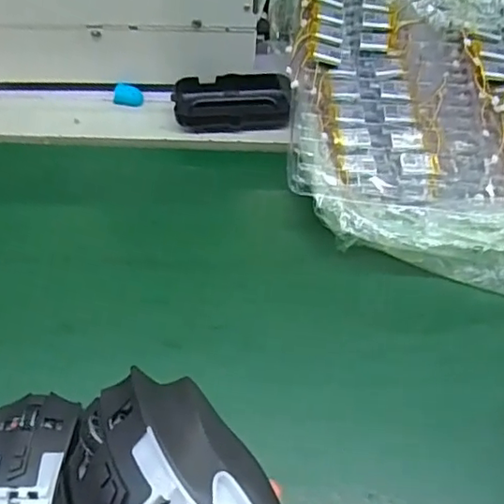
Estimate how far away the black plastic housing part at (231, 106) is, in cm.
52.6
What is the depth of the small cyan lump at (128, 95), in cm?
54.0
